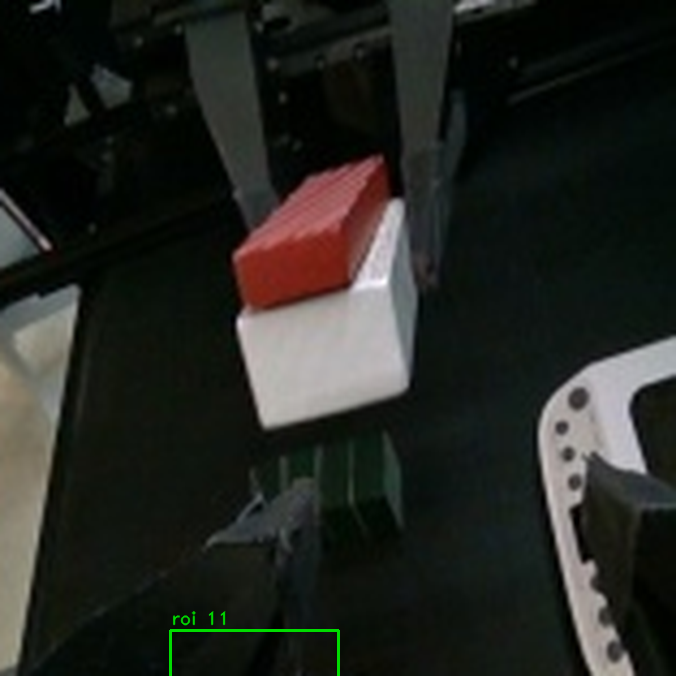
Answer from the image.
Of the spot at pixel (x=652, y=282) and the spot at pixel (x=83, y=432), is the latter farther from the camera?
yes
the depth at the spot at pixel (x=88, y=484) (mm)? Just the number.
513
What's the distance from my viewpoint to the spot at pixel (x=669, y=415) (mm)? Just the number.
378
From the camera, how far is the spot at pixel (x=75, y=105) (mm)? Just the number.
720
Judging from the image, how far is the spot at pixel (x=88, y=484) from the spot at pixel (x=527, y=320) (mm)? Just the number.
329
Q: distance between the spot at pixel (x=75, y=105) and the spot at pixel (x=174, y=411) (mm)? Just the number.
321
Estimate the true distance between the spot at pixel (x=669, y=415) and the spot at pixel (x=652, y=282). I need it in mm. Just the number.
89
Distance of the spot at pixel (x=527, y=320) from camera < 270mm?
no
